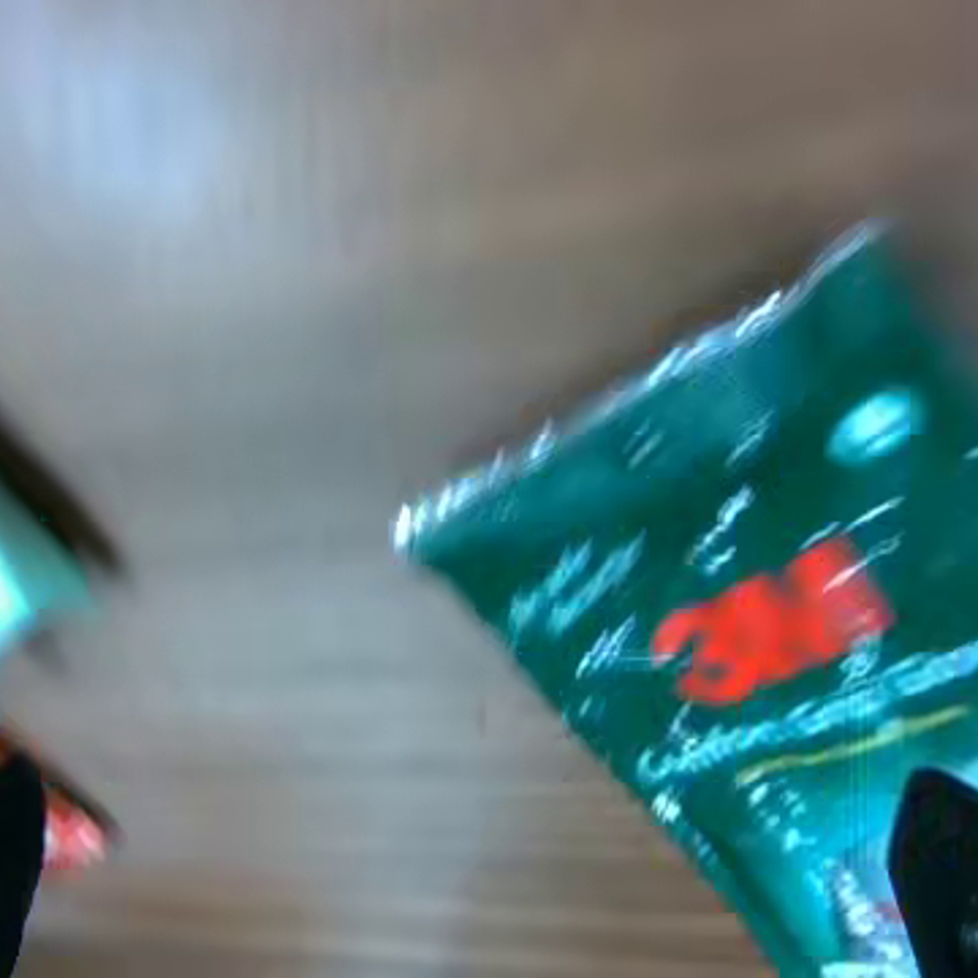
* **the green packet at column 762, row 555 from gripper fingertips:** 15.7 centimetres.
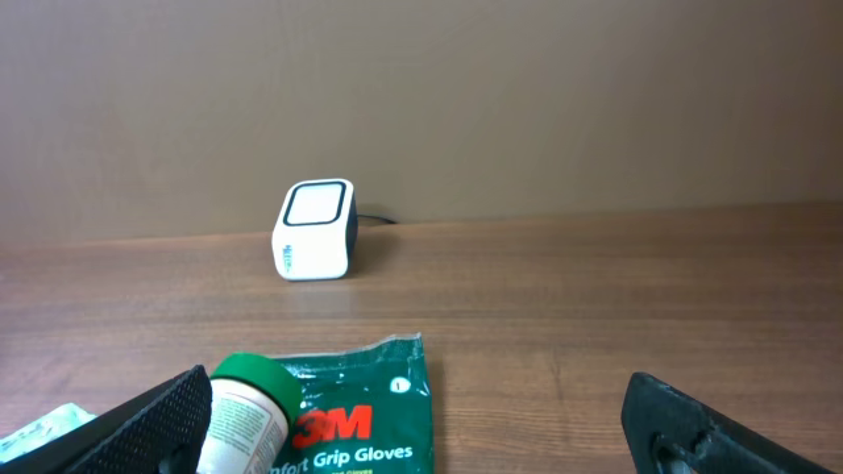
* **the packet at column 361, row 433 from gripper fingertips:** 22.2 centimetres.
